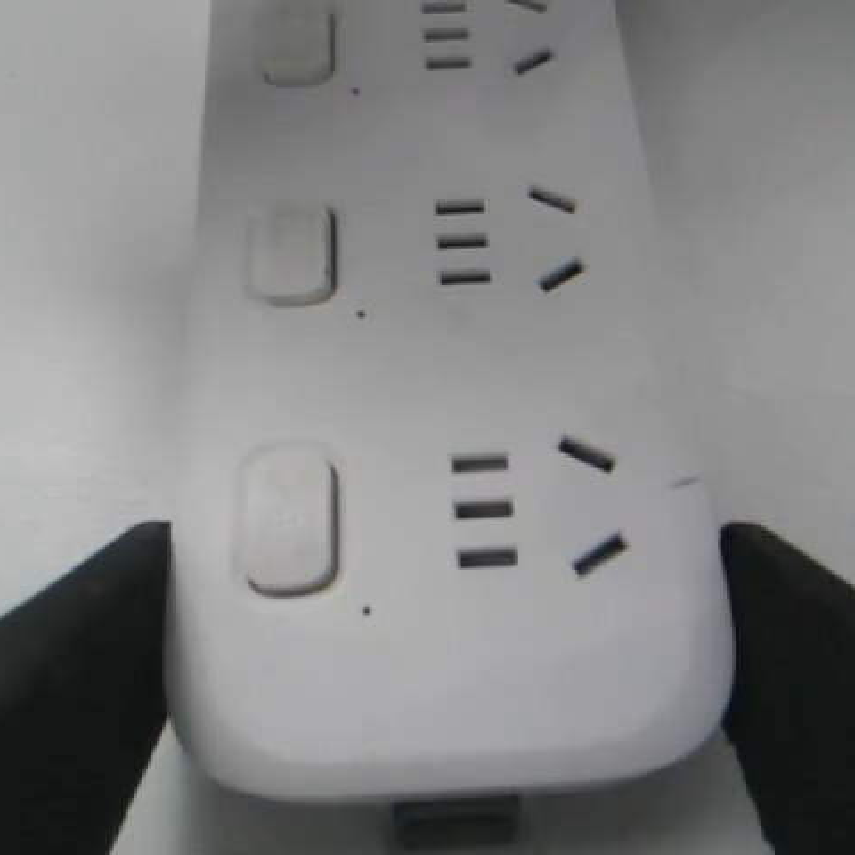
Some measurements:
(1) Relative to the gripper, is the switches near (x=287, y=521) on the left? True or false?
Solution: true
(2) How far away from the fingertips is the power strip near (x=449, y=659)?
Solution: Something like 0.8 inches.
